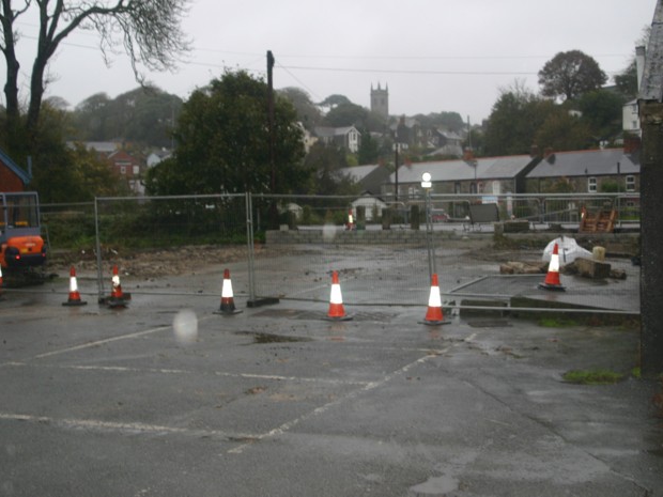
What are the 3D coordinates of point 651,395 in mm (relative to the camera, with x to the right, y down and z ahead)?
(3288, 1515, 7530)

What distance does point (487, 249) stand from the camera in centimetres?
1733

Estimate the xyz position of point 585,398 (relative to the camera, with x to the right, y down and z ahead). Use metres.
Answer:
(2.63, 1.55, 7.59)

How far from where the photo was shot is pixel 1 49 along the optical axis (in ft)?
129

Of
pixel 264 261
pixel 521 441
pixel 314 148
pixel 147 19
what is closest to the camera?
pixel 521 441

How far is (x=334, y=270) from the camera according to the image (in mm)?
14109

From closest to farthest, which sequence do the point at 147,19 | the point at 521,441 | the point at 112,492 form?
the point at 112,492, the point at 521,441, the point at 147,19

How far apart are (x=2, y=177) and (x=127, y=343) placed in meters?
26.7

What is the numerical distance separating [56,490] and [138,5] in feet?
125

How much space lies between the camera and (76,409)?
7.57 metres

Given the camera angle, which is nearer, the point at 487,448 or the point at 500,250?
the point at 487,448

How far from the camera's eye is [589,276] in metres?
14.9

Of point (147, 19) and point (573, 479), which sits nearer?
point (573, 479)

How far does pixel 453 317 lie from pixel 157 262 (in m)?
8.69

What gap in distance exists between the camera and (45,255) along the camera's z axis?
70.7ft

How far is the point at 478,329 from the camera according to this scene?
38.9 feet

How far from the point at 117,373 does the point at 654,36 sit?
7737 mm

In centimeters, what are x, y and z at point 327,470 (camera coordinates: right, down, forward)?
(-3, 169, 561)

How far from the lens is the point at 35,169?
41459 mm

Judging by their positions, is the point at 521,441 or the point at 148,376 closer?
the point at 521,441

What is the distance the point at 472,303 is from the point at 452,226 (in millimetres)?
3807

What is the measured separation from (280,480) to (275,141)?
1428 inches

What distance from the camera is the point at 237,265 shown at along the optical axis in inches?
767
